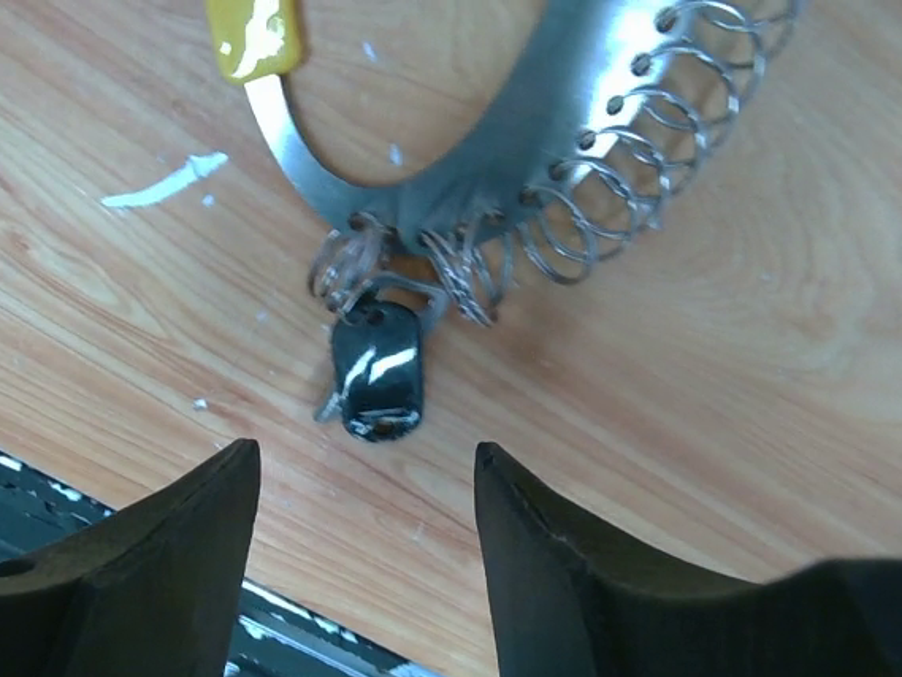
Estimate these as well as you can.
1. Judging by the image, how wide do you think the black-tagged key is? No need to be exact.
It measures about 2 cm.
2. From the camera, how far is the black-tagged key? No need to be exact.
Estimated at 15 cm.
